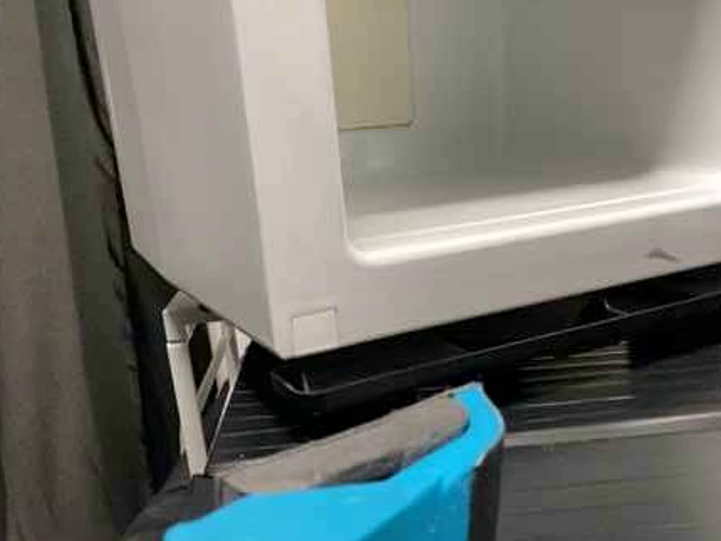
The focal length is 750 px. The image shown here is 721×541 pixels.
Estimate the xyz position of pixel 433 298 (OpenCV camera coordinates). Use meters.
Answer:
(0.030, 0.012, 0.311)

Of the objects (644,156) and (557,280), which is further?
(644,156)

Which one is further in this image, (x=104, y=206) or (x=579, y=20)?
(x=104, y=206)

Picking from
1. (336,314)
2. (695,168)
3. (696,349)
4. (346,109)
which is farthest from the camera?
(346,109)

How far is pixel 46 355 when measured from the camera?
0.769 m

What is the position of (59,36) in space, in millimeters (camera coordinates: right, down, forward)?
(-293, -228, 760)

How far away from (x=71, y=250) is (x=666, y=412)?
0.624 metres

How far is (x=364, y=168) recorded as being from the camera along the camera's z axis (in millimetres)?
645

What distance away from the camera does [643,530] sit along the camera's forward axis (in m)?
0.225

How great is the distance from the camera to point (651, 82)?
510 millimetres

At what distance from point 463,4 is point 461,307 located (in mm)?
396

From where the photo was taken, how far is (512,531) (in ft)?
0.761

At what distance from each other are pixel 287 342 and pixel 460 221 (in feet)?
0.413

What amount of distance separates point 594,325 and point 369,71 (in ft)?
1.179

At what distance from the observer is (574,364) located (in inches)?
14.50

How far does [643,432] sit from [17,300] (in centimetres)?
65.2

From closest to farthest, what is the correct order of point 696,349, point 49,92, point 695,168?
1. point 696,349
2. point 695,168
3. point 49,92

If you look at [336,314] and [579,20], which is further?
[579,20]

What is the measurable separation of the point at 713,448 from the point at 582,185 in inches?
10.18

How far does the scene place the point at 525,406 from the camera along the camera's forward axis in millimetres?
323

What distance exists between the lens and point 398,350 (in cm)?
31.1

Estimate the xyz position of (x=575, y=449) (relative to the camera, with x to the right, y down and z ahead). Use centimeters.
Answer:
(8.2, 6.8, 28.2)

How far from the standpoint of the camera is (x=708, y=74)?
46.7cm
